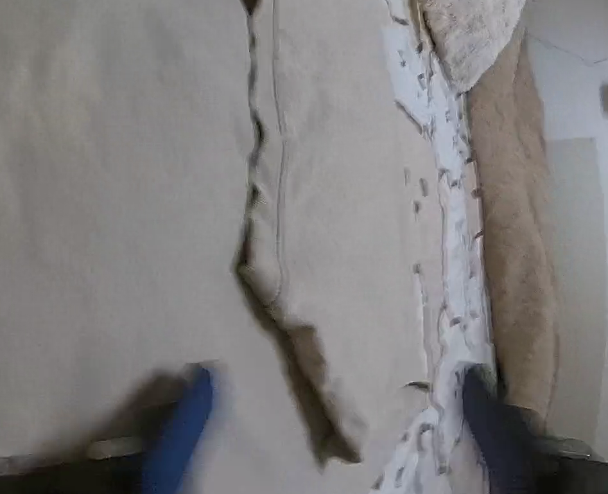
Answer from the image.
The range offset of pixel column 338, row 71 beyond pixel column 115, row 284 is 167 mm.
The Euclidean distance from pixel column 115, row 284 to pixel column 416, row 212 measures 377 mm.
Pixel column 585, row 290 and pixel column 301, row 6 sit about 1291 mm from each other.
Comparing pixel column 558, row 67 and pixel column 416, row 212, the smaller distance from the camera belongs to pixel column 416, row 212.
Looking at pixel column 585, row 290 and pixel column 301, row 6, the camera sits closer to pixel column 301, row 6.
